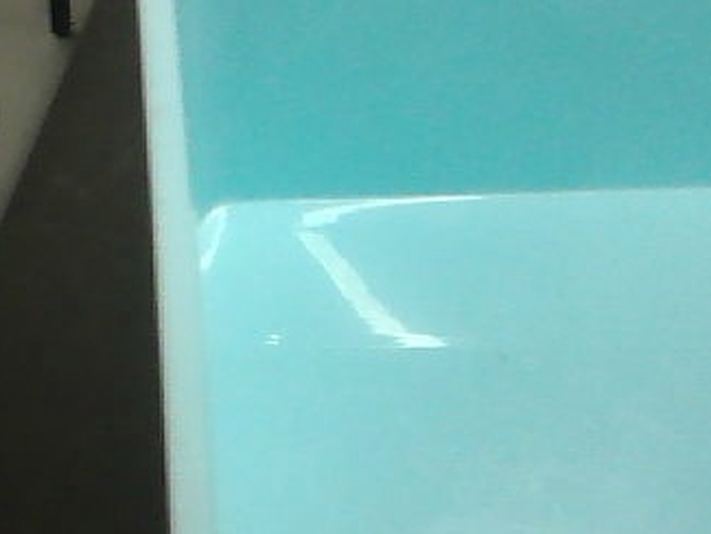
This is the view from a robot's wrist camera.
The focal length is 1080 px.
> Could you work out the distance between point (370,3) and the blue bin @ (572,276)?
Around 7.2 cm.
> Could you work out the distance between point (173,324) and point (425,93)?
Around 12.6 cm.
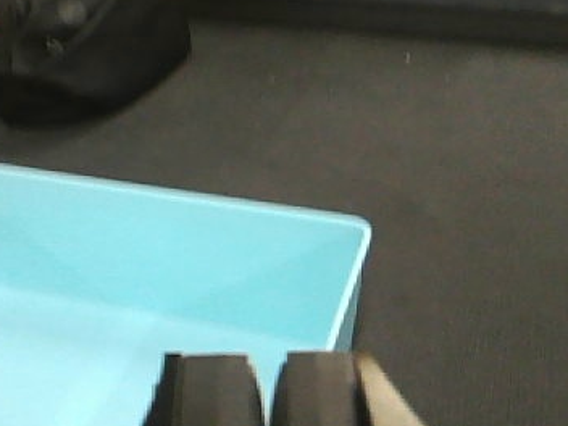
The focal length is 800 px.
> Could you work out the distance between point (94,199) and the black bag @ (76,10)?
Around 36.4 cm.
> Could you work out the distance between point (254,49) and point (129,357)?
Around 59.1 cm.
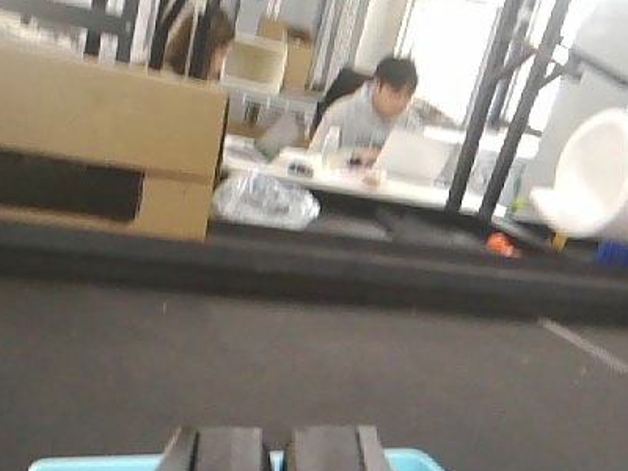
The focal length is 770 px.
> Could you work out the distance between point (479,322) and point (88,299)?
Around 65.8 cm.
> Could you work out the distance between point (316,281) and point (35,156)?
Around 44.7 cm.
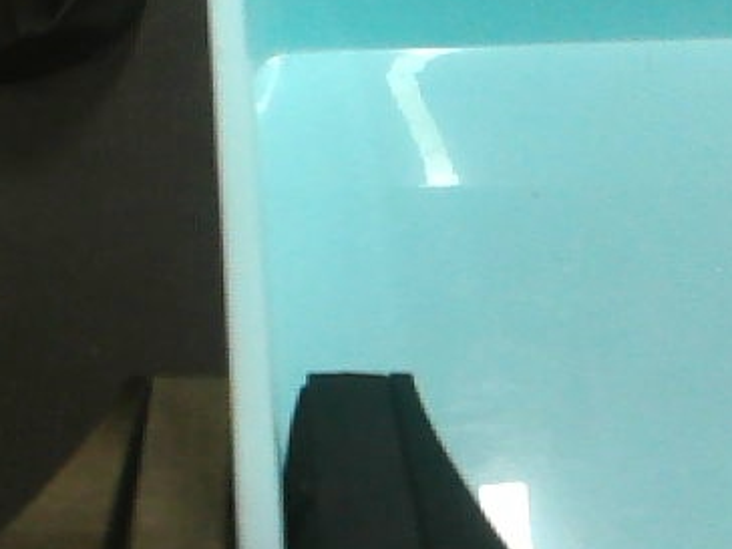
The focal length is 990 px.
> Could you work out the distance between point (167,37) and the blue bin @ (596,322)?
Around 40.8 cm.
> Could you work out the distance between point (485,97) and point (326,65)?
Around 3.8 cm.
